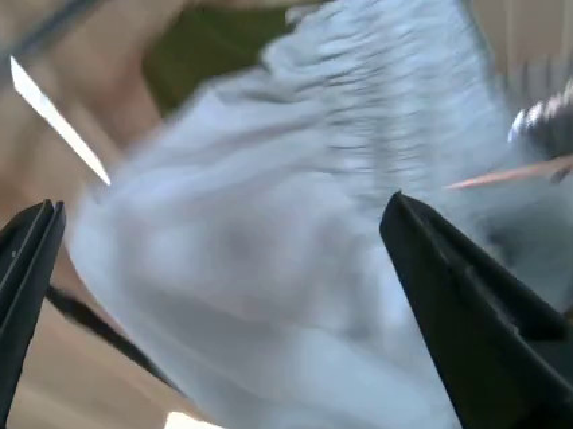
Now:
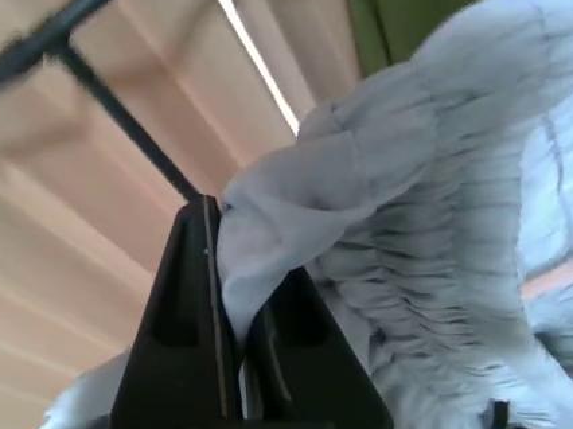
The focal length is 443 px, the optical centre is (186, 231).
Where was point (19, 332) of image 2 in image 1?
out of view
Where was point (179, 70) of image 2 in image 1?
[25, 183]
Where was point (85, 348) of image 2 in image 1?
out of view
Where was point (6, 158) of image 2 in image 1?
out of view
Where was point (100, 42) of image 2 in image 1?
out of view
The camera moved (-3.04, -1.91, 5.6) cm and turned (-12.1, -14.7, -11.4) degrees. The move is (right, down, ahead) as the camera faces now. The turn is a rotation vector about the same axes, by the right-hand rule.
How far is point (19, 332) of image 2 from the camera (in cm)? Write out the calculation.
Match in image 1: out of view, so can't triangulate
Estimated depth ≈ 106.6 cm
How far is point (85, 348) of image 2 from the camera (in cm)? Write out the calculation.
Match in image 1: out of view, so can't triangulate
Estimated depth ≈ 117.1 cm
